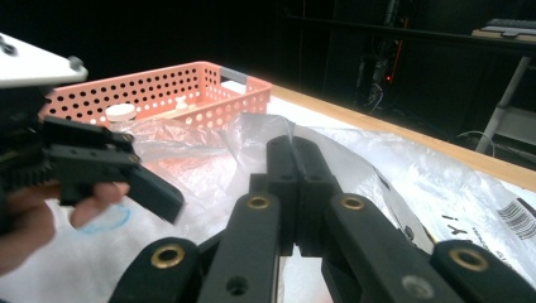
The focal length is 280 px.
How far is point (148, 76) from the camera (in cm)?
48.9
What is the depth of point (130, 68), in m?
0.960
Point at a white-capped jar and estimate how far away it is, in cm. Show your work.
Position in the image: (120, 114)
Edge pixels: (106, 116), (135, 110)
Size in pixels = √((135 − 106)² + (116 − 110)²) = 30 px
Actual size ≈ 4.0 cm
Depth = focal length × actual size ÷ size in pixels = 280 × 4.0 ÷ 30 = 37.3 cm
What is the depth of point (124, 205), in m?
0.308
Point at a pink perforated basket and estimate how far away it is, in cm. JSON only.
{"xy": [158, 95], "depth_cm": 50.9}
